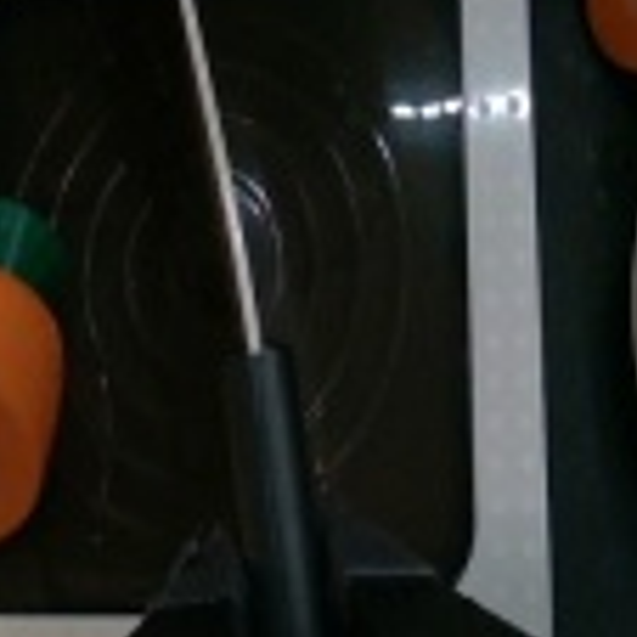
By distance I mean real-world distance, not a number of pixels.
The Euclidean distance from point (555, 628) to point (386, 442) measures 52 mm.
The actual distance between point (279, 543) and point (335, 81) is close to 107 mm.
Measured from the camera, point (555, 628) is 194 mm away.
